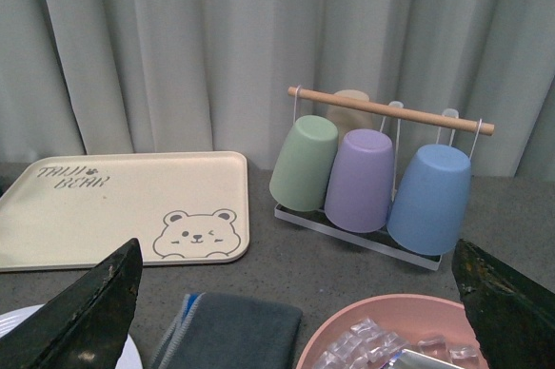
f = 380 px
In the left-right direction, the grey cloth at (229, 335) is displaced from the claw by 0.036 m to the left.
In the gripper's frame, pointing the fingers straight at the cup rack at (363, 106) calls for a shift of 0.125 m to the right and 0.110 m down.
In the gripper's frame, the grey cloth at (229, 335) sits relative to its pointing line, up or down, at 0.261 m down.
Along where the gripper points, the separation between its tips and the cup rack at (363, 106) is 0.383 m.
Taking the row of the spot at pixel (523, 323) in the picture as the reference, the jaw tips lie above it.
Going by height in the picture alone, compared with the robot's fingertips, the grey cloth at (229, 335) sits lower.
